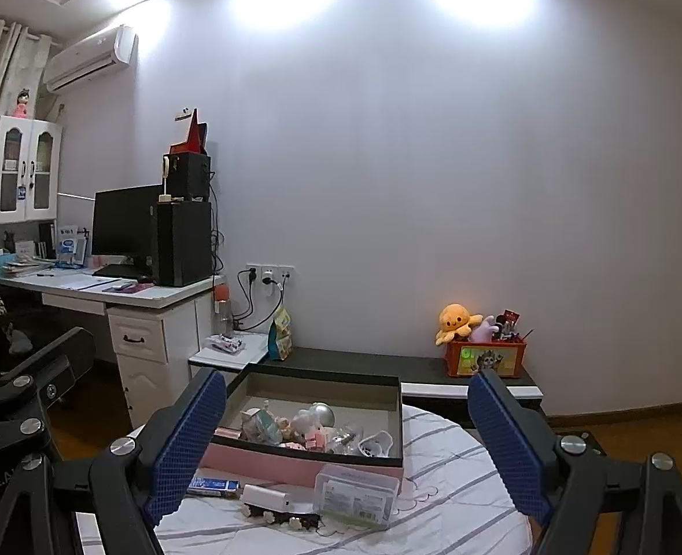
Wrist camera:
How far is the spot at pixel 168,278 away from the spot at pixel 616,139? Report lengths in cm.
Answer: 217.9 cm.
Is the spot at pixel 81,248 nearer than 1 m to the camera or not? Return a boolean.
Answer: False
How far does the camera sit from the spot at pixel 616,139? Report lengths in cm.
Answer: 125.9 cm.
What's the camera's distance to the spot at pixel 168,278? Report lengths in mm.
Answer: 1364 mm.
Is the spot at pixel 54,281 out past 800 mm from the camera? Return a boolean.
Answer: True
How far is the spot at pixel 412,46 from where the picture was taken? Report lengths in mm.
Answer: 1373 mm.
